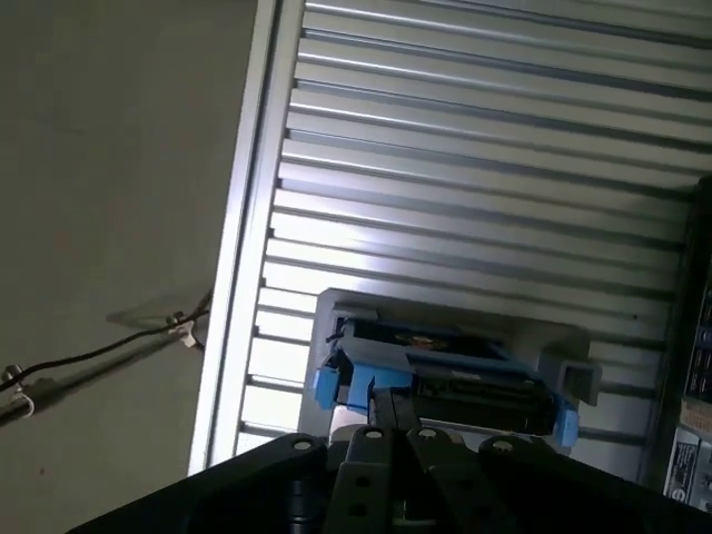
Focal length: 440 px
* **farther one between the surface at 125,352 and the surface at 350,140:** surface at 125,352
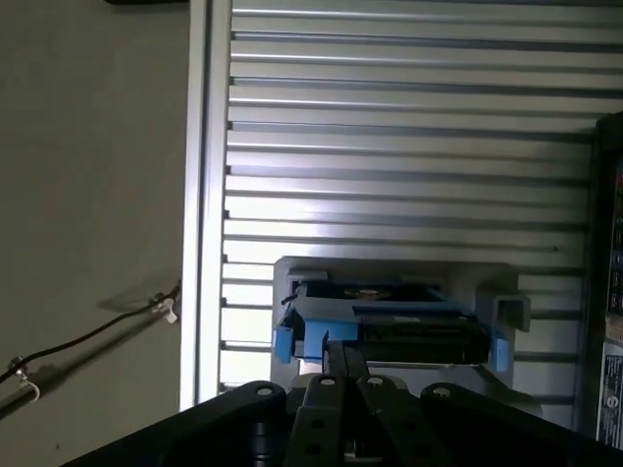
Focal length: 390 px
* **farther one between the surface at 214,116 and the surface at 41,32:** surface at 41,32
